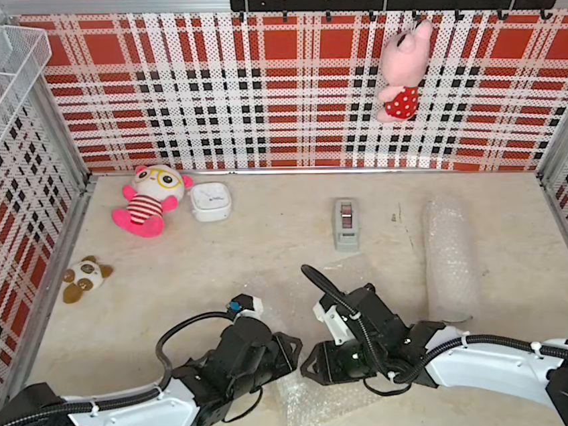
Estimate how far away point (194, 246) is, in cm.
110.7
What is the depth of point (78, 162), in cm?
122.4
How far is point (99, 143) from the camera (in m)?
1.205
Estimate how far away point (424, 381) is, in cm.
65.0
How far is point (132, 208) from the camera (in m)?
1.092
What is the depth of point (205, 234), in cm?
111.8
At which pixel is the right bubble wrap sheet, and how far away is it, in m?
(452, 280), 0.936 m
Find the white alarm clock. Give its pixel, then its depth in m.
(211, 199), 1.141 m
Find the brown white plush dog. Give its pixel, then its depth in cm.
(87, 274), 101.1 cm
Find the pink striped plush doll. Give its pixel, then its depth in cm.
(155, 190), 111.8 cm
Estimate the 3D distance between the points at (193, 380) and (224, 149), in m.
0.710
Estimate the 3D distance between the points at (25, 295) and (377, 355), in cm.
76.9
